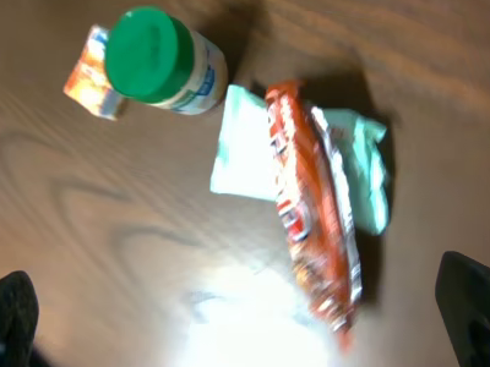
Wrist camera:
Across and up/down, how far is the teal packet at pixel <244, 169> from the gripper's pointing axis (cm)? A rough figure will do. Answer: Right 1 centimetre / down 7 centimetres
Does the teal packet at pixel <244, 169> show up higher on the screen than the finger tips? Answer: Yes
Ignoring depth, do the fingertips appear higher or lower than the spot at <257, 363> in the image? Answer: Higher
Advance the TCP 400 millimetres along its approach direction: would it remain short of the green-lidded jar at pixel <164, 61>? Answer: No
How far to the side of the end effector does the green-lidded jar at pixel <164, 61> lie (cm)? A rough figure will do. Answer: Left 4 centimetres
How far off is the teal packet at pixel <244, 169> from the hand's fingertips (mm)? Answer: About 207 millimetres
